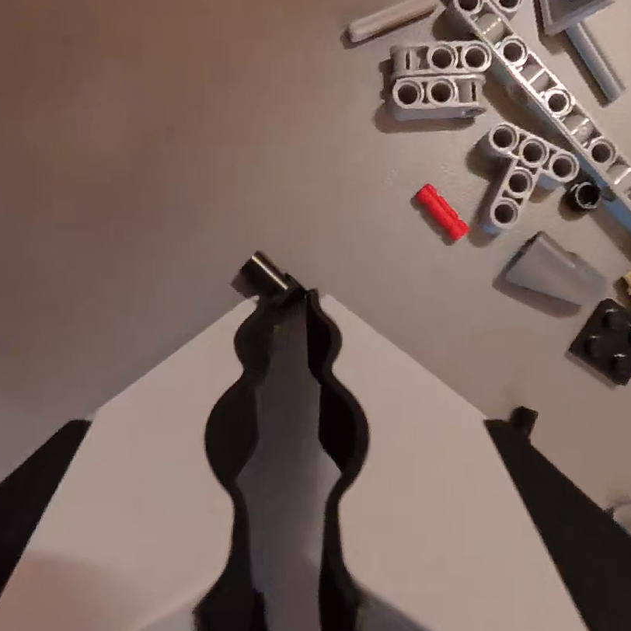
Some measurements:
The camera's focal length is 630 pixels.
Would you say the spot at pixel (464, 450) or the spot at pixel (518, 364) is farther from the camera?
the spot at pixel (518, 364)
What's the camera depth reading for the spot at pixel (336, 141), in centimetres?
Estimated at 16 centimeters.
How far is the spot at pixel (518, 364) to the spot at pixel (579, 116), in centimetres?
They're about 6 centimeters apart.
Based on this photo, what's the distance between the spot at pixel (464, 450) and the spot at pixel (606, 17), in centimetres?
It's about 13 centimeters.
